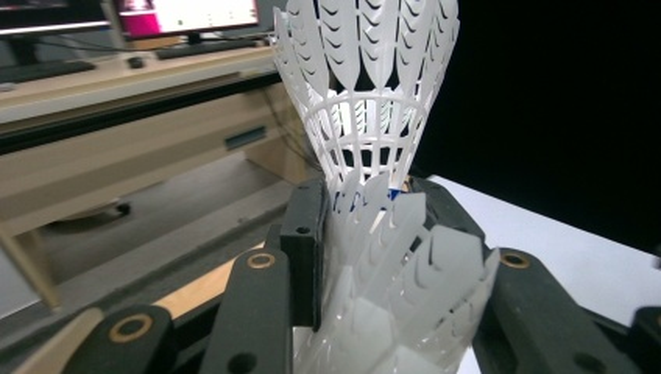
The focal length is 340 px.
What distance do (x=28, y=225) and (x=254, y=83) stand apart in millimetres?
889

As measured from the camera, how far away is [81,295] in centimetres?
125.7

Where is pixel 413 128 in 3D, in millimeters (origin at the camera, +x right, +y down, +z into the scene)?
(24, -17, 96)

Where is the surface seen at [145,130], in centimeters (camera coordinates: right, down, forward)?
(-68.6, -21.0, 124.6)

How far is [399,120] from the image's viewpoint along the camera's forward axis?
0.315 feet

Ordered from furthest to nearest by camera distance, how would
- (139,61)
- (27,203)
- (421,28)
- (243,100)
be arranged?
(243,100) → (139,61) → (27,203) → (421,28)

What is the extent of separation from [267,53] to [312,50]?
149.1cm

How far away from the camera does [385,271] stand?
0.07 metres

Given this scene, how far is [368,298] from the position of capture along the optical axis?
6.9cm

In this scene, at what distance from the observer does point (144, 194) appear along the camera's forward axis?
1.86m

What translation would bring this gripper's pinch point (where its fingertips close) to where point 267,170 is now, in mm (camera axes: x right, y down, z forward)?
(-391, -105, 1921)

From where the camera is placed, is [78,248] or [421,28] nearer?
[421,28]

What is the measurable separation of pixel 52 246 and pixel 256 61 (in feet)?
4.07

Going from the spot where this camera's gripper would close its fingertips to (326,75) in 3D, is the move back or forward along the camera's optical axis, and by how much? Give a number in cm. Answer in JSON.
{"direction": "back", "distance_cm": 2.0}

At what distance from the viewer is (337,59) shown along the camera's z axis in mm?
91

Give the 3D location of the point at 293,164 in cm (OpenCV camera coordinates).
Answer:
(-20.0, -12.2, 183.4)

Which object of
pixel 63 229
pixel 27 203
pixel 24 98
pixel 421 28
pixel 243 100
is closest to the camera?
pixel 421 28

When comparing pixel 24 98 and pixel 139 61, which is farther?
pixel 139 61

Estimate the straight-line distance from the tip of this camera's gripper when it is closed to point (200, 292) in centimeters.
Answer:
42.4

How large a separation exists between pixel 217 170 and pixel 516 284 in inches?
83.90

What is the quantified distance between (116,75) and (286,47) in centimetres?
133.0

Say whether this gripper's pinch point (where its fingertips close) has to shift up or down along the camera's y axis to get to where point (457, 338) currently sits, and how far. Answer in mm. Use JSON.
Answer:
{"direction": "down", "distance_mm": 21}

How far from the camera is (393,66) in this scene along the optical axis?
91 millimetres

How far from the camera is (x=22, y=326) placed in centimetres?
112.6

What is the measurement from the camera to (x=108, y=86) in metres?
1.10

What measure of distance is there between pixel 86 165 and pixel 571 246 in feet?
4.54

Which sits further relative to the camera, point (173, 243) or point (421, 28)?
point (173, 243)
